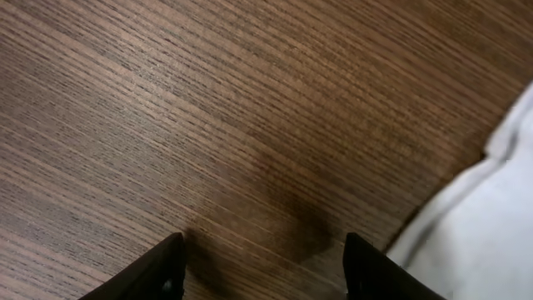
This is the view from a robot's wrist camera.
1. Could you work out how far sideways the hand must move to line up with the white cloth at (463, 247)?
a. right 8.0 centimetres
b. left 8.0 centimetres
a. right 8.0 centimetres
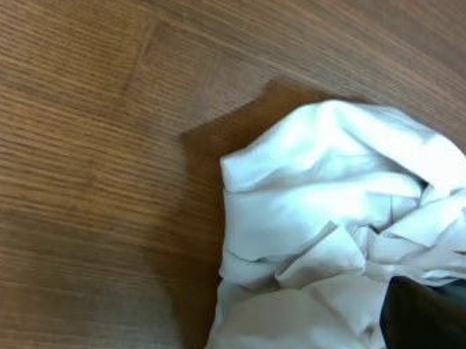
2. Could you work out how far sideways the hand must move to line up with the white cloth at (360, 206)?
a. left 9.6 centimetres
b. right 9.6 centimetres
b. right 9.6 centimetres
